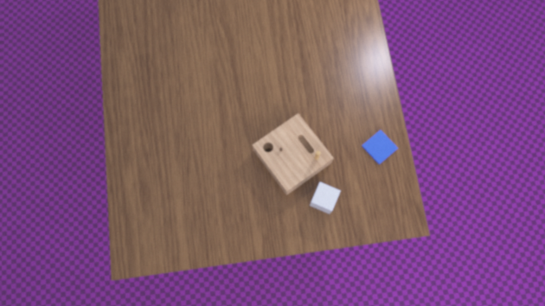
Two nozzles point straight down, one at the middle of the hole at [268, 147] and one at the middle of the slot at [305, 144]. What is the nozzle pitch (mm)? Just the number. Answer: 91
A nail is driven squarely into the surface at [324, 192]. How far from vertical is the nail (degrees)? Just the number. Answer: 0
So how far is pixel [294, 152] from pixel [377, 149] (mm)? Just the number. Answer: 215
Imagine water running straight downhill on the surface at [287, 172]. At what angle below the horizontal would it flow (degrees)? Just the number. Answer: 0
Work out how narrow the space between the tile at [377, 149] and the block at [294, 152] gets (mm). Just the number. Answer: 90
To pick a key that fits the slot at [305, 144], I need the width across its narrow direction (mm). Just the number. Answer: 15
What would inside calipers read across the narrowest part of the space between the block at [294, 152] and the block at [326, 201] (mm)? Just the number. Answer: 28
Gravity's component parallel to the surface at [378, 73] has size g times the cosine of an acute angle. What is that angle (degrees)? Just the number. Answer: 90
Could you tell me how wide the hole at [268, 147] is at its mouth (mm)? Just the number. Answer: 25
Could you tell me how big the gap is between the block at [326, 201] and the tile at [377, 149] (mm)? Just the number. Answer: 130
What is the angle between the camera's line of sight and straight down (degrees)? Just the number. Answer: 17
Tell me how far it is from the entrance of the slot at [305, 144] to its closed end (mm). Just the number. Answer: 18
